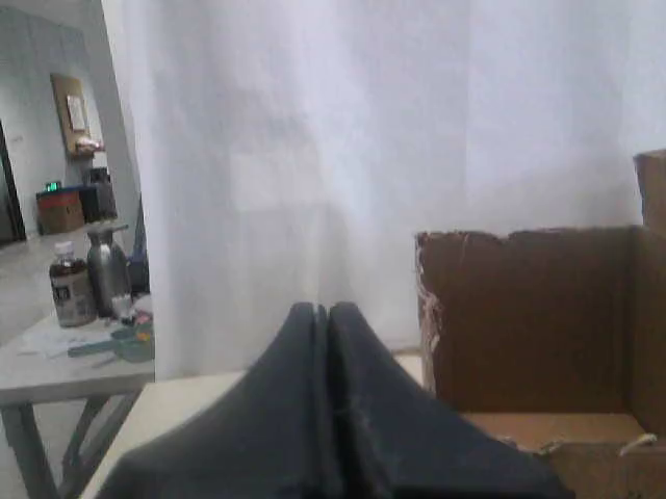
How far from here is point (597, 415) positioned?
55.5 cm

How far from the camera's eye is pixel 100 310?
111.0 cm

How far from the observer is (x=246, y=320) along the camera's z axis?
0.721 metres

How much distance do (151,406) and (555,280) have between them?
0.512 m

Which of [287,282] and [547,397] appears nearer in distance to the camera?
[547,397]

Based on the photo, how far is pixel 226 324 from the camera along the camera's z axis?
0.722 metres

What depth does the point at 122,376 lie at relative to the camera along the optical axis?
0.816 meters

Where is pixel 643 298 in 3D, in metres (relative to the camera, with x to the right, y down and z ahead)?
(0.309, 0.072, 0.511)

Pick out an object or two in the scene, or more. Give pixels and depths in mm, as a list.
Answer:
- cardboard box (531, 323): 560 mm

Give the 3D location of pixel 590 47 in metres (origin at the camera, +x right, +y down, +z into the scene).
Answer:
(0.347, -0.239, 0.691)

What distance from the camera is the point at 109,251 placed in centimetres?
111.1

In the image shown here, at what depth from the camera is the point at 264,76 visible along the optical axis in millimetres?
648

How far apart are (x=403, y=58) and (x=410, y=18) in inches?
1.97

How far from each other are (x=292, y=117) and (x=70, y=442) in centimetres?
78.6

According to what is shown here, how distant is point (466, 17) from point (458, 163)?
0.623 ft

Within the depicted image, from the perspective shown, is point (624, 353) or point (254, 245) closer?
point (624, 353)

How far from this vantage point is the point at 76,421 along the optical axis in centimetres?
101.7

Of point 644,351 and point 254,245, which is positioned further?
point 254,245
